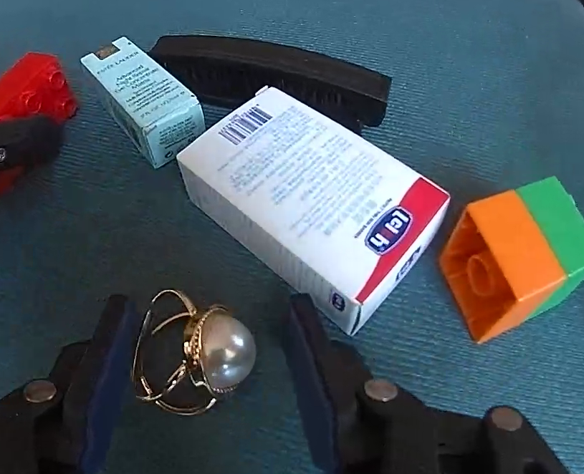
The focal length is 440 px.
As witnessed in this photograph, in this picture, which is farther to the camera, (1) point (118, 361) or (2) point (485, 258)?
(2) point (485, 258)

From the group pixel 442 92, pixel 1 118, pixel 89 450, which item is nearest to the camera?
pixel 89 450

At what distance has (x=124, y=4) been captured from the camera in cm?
24.1

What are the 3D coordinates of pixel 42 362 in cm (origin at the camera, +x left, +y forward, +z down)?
(7.6, 11.9, 4.2)

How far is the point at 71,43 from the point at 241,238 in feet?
0.571

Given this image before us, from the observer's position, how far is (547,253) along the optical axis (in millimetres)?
108

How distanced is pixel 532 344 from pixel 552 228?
39 millimetres

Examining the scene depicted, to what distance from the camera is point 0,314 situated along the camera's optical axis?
127 mm

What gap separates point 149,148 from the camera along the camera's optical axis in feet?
0.501

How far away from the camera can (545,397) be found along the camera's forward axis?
0.116 meters

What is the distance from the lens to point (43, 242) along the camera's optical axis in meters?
0.143

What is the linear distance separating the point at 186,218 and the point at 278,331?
0.171 feet

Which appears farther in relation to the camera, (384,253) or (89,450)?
(384,253)

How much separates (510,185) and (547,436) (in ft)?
0.305

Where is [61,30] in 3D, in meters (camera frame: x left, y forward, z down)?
(0.141, 0.226, -0.129)

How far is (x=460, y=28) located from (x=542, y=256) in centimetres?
16.8

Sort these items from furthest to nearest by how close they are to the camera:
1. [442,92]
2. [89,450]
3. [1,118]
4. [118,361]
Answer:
[442,92], [1,118], [118,361], [89,450]

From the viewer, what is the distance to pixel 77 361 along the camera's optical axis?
0.083 metres

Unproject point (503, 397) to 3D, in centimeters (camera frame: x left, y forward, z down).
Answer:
(-6.6, 11.7, 4.9)

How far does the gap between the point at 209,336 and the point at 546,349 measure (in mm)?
107

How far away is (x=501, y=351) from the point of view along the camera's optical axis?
4.92 inches

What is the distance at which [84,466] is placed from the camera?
60mm
